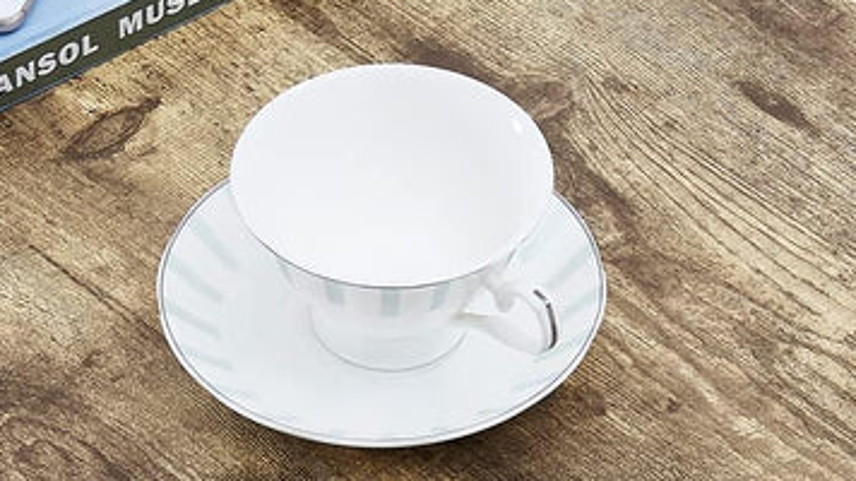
Operator: What's the range from the camera to the white saucer at (337,393)? I need it in feet. Answer in JSON.
Robot: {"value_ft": 5.1}
Operator: The white teacup at (400,210) is how far from the camera? I need it in feet. Answer in JSON.
Robot: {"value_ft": 5.2}
Operator: How far does the spot at (183,395) lie from the point of view of this shot? I need it in feet. Answer in JSON.
Robot: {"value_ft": 5.1}
